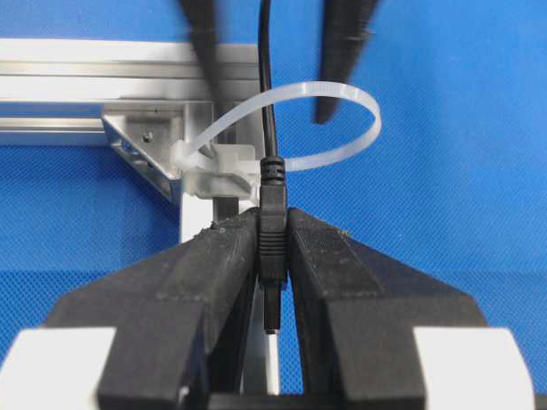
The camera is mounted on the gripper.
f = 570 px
pixel (149, 233) depth estimate - 0.211 m
pixel (479, 209) range from camera - 0.232 m
camera proximity pixel (383, 324) vs pixel (443, 239) - pixel (383, 324)
larger camera distance pixel (440, 174) or pixel (233, 183) - pixel (440, 174)
straight-line distance pixel (440, 174) to pixel (426, 193) - 0.012 m
